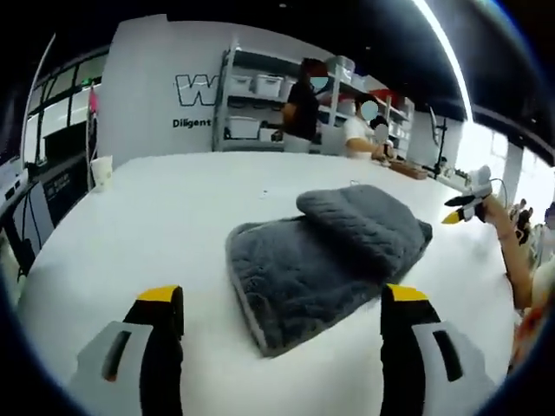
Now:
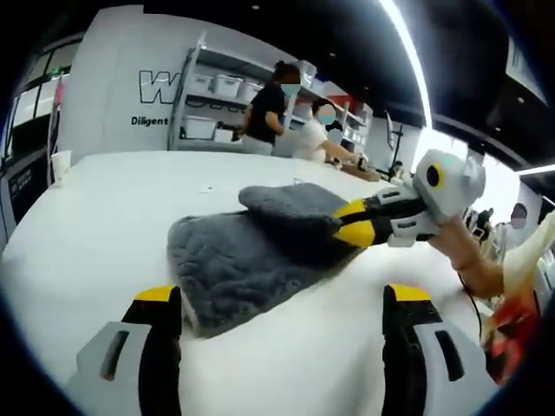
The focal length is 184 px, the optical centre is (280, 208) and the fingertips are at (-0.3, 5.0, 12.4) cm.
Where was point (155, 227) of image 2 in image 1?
[211, 235]
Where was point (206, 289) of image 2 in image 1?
[274, 305]
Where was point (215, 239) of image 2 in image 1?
[279, 249]
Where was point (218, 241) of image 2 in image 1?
[282, 251]
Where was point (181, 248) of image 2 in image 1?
[245, 260]
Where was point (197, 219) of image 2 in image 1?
[259, 228]
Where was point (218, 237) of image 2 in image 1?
[282, 246]
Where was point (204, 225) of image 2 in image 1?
[266, 234]
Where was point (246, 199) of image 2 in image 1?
[306, 205]
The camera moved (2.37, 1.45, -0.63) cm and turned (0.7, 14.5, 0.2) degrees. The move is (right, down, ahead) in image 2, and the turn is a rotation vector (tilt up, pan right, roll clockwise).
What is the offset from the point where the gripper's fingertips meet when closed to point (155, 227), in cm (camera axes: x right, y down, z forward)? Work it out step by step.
In image 1: (211, 235)
Lens distortion: too large to triangulate
Depth by eye ≈ 21.4 cm
Right of the camera ≈ -17.6 cm
Down from the camera ≈ 2.7 cm
Offset = (right, down, depth) - fingertips = (-17.6, 2.7, 21.4) - (-0.3, 5.0, 12.4) = (-17.3, -2.3, 9.0) cm
Is that point where the fingertips would close? no
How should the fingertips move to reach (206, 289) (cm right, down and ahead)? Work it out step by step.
In image 1: (274, 305)
Lens distortion: large, but it has little effect on this depth
Without the rotation = (274, 305) rotated by (-0.7, -14.5, -0.2) degrees = (226, 312)
Parallax in y = 312 - 289 = 23 px
Pixels from centre = 312 - 208 = 104 px
Depth = (focal length × move down - pixels from centre × move ahead) / parallax = (184 × 1.45 - 104 × (-0.63)) / 23 = (266.8 - (-65.52)) / 23 = 332.32 / 23 = 14.4 cm
Right of the camera ≈ -6.6 cm
Down from the camera ≈ 7.3 cm
Offset = (right, down, depth) - fingertips = (-6.6, 7.3, 14.4) - (-0.3, 5.0, 12.4) = (-6.3, 2.3, 2.0) cm
Is that point where the fingertips would close? no
